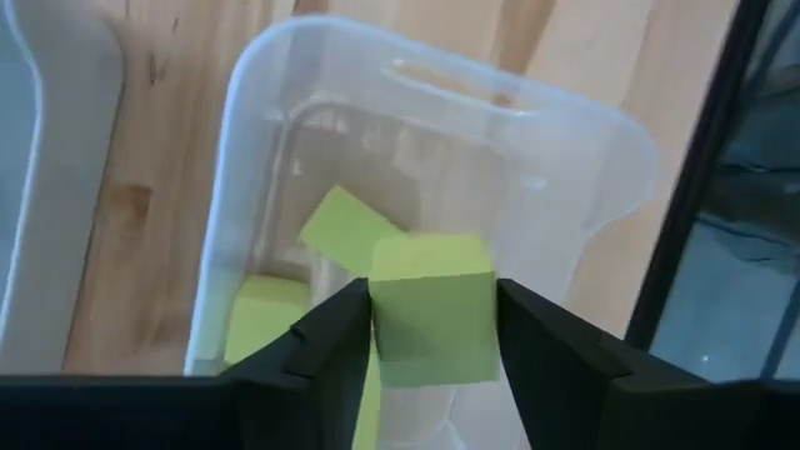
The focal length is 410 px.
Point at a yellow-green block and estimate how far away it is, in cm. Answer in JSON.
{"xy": [431, 274], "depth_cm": 9.4}
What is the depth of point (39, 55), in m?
0.160
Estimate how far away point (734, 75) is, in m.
0.233
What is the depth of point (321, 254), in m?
0.185
